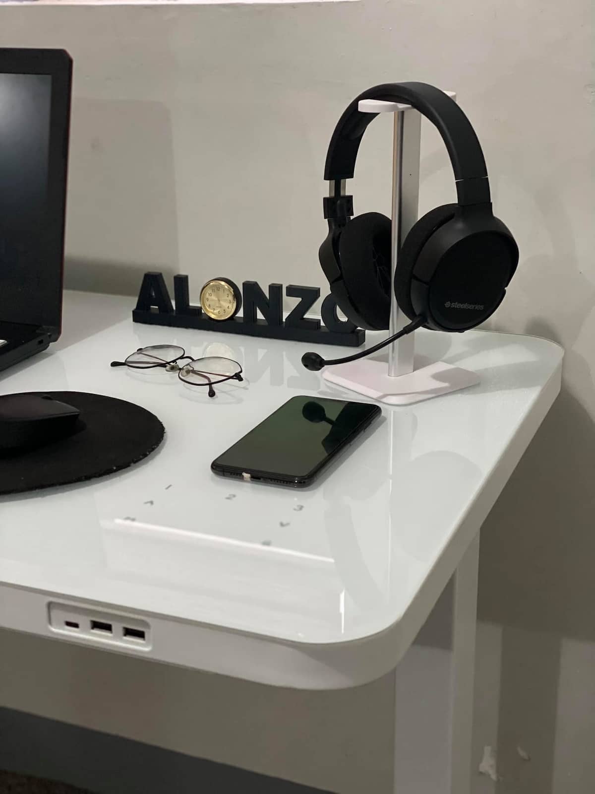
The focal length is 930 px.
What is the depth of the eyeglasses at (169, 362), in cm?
100.6
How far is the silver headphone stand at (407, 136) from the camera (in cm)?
92.0
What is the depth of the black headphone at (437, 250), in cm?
85.6
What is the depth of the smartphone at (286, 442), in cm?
79.9
